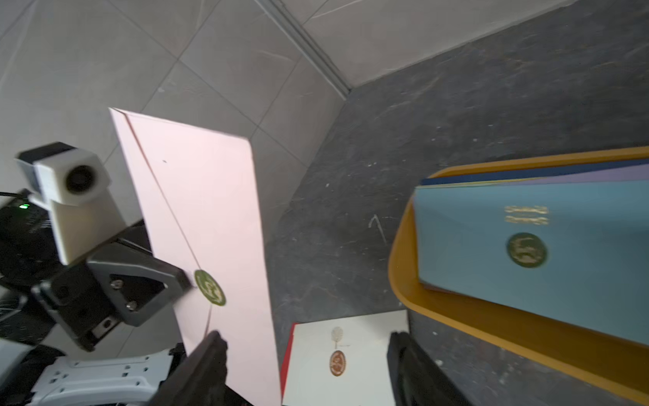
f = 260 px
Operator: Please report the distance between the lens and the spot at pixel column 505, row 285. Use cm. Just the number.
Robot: 25.2
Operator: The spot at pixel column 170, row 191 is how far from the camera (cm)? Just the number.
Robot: 13.2
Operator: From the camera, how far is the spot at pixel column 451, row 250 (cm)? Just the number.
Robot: 29.2
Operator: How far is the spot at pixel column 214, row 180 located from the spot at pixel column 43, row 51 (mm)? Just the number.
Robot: 733
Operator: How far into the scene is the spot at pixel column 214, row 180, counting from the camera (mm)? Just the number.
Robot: 113
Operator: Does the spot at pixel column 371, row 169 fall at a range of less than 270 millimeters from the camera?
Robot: Nope
